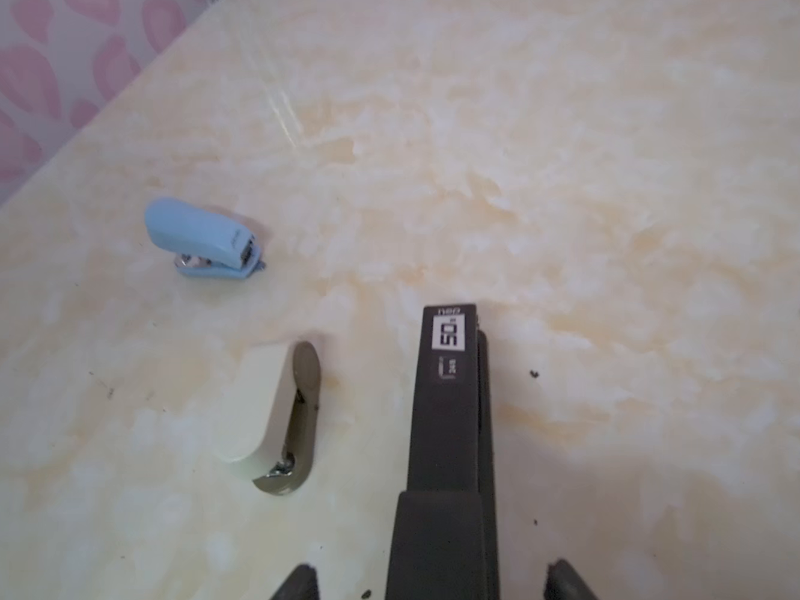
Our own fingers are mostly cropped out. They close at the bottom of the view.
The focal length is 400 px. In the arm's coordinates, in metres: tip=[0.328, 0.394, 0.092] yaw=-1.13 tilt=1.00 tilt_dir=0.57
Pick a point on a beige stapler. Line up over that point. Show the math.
Beige stapler: at (265, 422)
Going straight down, the gripper lands at: (435, 586)
Gap right in the image ≈ -0.070 m
Gap up in the image ≈ 0.055 m
Image right, in the arm's axes = (cos(yaw), sin(yaw)) = (cos(-1.13), sin(-1.13)) = (0.427, -0.904)
Image up, in the arm's axes = (-sin(yaw), cos(yaw)) = (0.904, 0.427)
Move = gap right × image right + gap up × image up = -0.070 × (0.427, -0.904) + 0.055 × (0.904, 0.427) = (0.020, 0.087) m
Goal = tip + move = (0.328, 0.394) + (0.020, 0.087) = (0.348, 0.481) m
Distance to move = √(0.020² + 0.087²) = 0.089 m
Already lined up (within 0.02 m)? 0.089 ≥ 0.02, so no
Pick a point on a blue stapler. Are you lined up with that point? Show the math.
Blue stapler: at (213, 244)
Going straight down, the gripper lands at: (435, 586)
Gap right in the image ≈ -0.129 m
Gap up in the image ≈ 0.162 m
Image right, in the arm's axes = (cos(yaw), sin(yaw)) = (cos(-1.13), sin(-1.13)) = (0.427, -0.904)
Image up, in the arm's axes = (-sin(yaw), cos(yaw)) = (0.904, 0.427)
Move = gap right × image right + gap up × image up = -0.129 × (0.427, -0.904) + 0.162 × (0.904, 0.427) = (0.091, 0.186) m
Goal = tip + move = (0.328, 0.394) + (0.091, 0.186) = (0.419, 0.580) m
Distance to move = √(0.091² + 0.186²) = 0.207 m
Lined up (within 0.02 m)? 0.207 ≥ 0.02, so no
